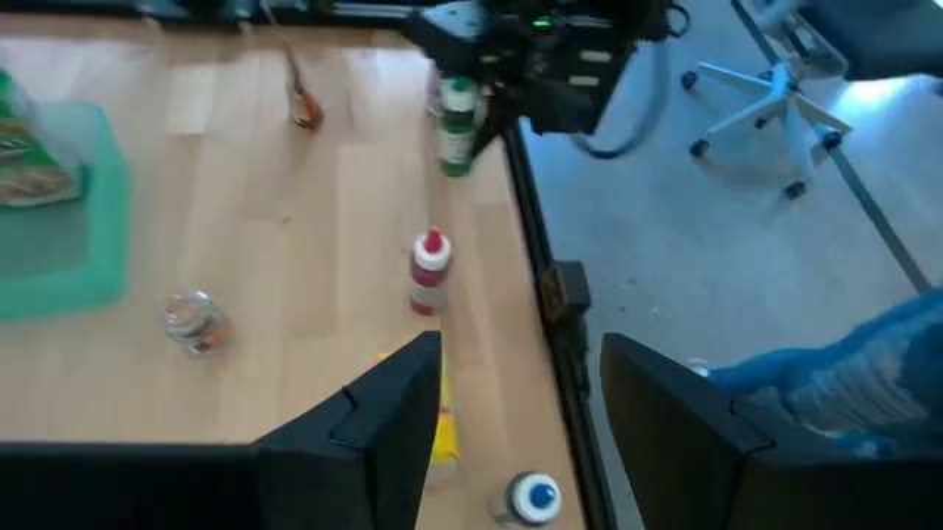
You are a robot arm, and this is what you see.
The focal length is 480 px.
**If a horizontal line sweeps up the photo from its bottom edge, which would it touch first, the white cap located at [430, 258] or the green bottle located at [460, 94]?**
The white cap

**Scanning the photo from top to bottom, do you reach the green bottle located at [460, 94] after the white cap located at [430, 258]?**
No

